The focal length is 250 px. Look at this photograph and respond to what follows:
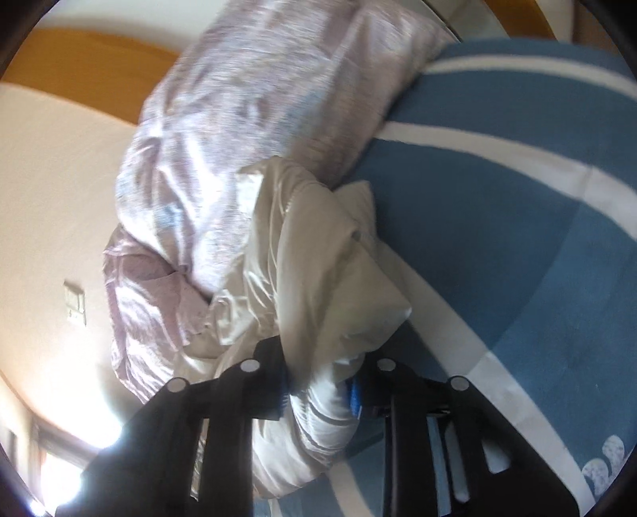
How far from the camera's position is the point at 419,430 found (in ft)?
0.167

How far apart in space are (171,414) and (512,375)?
14.6cm

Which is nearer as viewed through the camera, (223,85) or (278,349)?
(278,349)

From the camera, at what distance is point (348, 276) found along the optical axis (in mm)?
98

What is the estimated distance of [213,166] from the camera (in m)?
0.272

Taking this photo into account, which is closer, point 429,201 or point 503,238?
point 503,238

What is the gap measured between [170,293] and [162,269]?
0.169ft

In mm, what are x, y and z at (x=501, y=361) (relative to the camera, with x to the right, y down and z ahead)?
(95, 52, 91)

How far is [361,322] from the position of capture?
0.087 meters

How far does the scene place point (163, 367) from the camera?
419 millimetres

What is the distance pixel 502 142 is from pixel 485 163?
0.025 metres

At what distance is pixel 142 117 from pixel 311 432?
1.363ft

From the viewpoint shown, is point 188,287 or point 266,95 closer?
point 266,95

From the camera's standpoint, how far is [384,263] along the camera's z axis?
0.193 meters

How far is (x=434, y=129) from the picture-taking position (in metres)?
0.195

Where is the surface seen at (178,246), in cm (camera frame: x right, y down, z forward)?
(-23.9, -2.4, 37.2)

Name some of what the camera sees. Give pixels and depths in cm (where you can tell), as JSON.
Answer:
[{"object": "blue bedspread", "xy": [518, 239], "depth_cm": 10.5}, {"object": "bright window glare", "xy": [59, 457]}, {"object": "pink quilt", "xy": [239, 139], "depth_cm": 25.2}, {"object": "jacket", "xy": [319, 271], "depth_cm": 9.8}]

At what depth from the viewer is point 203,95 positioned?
0.757 ft
